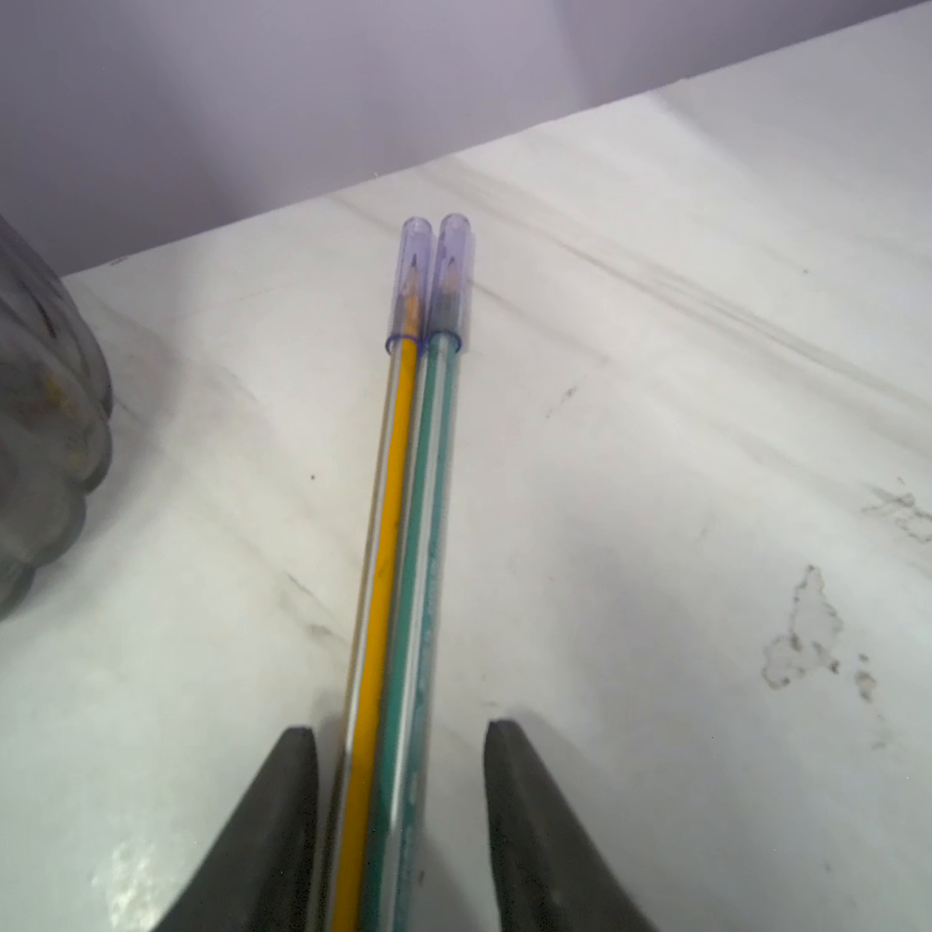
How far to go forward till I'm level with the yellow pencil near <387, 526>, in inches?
1.6 inches.

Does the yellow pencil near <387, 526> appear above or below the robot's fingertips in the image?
Above.

